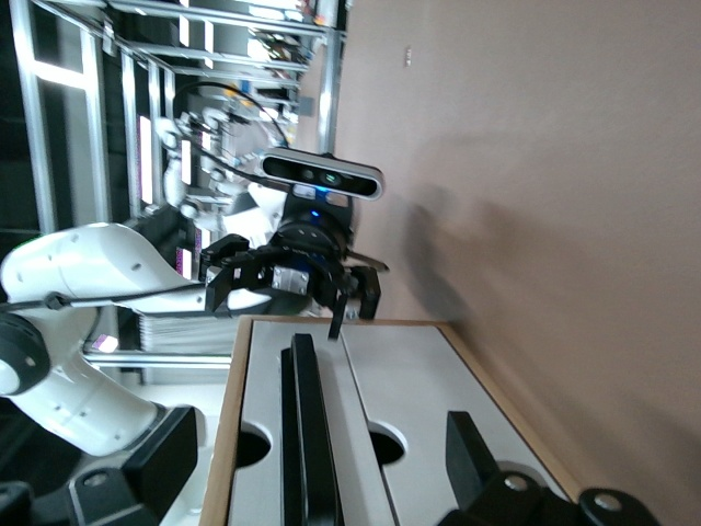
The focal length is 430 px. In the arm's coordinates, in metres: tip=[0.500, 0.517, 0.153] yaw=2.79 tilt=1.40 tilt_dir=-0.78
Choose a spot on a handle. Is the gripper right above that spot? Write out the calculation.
Handle: pixel (312, 438)
Going straight down, the gripper lands at: (665, 409)
Gap right in the image ≈ -0.057 m
Gap up in the image ≈ -0.011 m
Image right, in the arm's axes = (cos(yaw), sin(yaw)) = (cos(2.79), sin(2.79)) = (-0.939, 0.344)
Image up, in the arm's axes = (-sin(yaw), cos(yaw)) = (-0.344, -0.939)
Move = gap right × image right + gap up × image up = -0.057 × (-0.939, 0.344) + (-0.011) × (-0.344, -0.939) = (0.057, -0.009) m
Goal = tip + move = (0.500, 0.517) + (0.057, -0.009) = (0.557, 0.508) m
Distance to move = √(0.057² + (-0.009)²) = 0.058 m
Lined up (within 0.02 m)? 0.058 ≥ 0.02, so no
